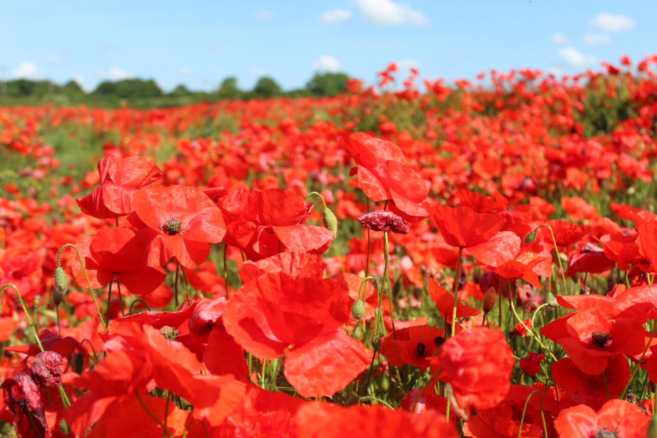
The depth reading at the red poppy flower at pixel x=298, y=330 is 42.3 centimetres.
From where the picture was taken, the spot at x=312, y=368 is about 42.3 centimetres away.
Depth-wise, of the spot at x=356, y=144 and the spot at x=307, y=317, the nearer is the spot at x=307, y=317.
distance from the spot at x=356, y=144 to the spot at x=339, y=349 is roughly 17.4 centimetres
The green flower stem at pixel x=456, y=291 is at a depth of 48.2 centimetres.
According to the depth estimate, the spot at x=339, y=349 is 43.0 centimetres from the camera.
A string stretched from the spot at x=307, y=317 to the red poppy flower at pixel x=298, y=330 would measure 1.2 centimetres.
